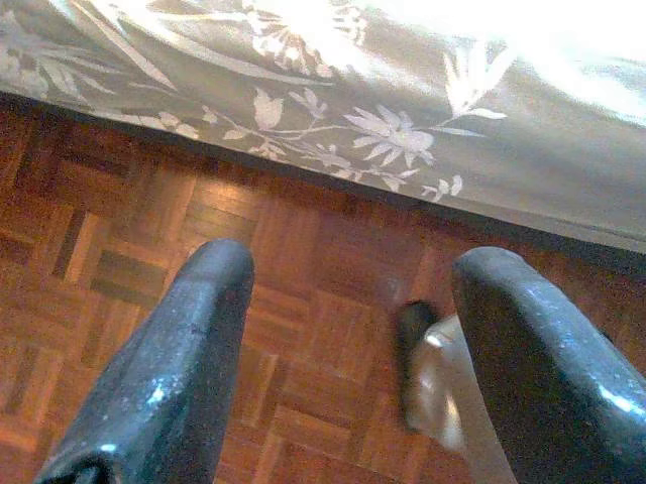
How far from the camera would you say pixel 442,105 is?
a) 32.1 centimeters b) 19.8 centimeters c) 12.2 centimeters
a)

Work out how much farther pixel 298,435 lies from the camera than pixel 238,331 does.
a) 25.1 centimeters b) 39.8 centimeters c) 63.1 centimeters d) 99.9 centimeters
c)

i need the depth for pixel 268,417
a) 32.8 centimeters b) 71.6 centimeters
b)

What's the straight distance from pixel 63,393 over to pixel 265,367?
a) 18.0 centimeters b) 39.2 centimeters
b)

What's nearer the camera in this picture, pixel 63,393 or pixel 343,158?
a) pixel 63,393 b) pixel 343,158
b)

Has pixel 265,367 got more than 170 centimeters of space between it and the camera?
a) Yes b) No
b)

